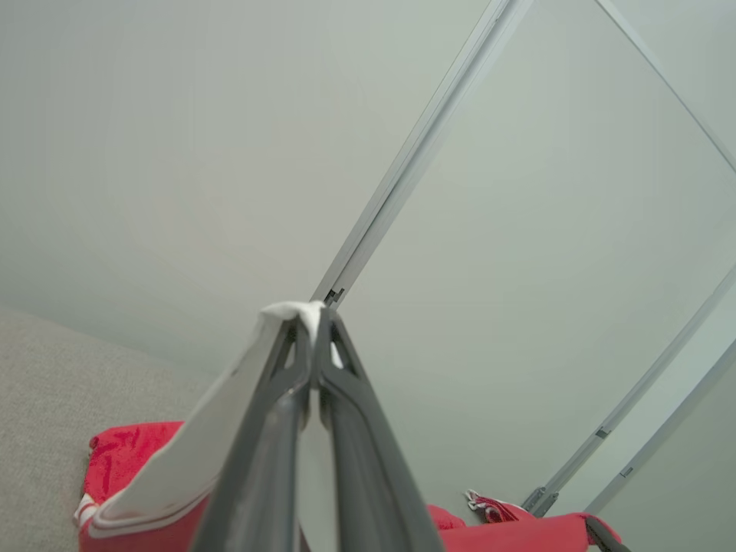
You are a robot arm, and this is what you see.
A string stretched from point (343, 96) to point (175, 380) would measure 52 centimeters.
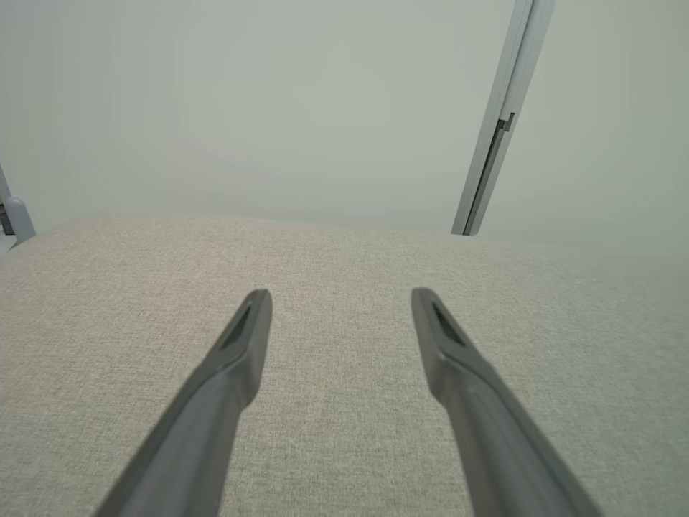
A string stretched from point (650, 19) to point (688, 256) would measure 55 centimeters.
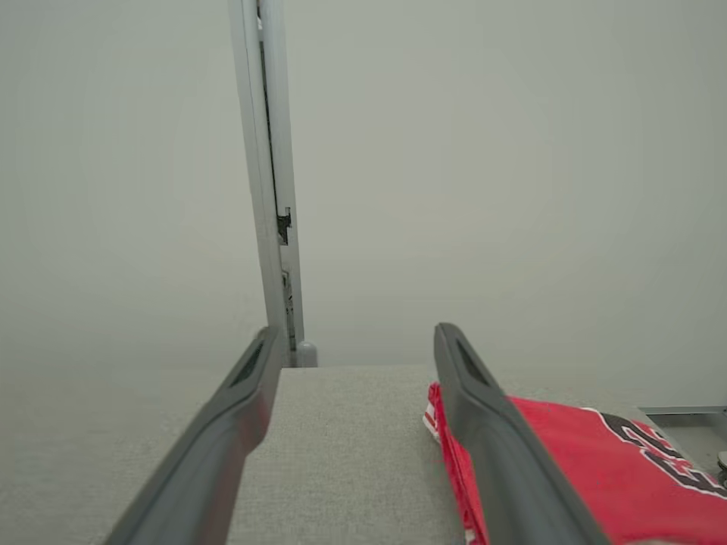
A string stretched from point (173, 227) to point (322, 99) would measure 32 centimeters.
